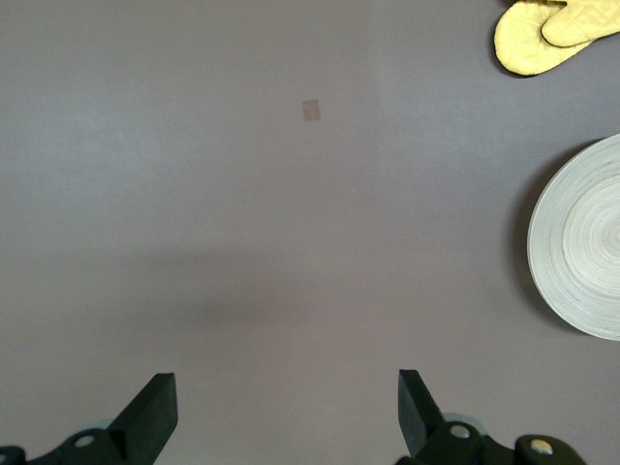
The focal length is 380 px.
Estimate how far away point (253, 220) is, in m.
0.579
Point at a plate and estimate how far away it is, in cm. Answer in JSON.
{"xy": [573, 234], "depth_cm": 53.8}
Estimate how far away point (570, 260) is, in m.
0.543
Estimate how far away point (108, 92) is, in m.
0.565
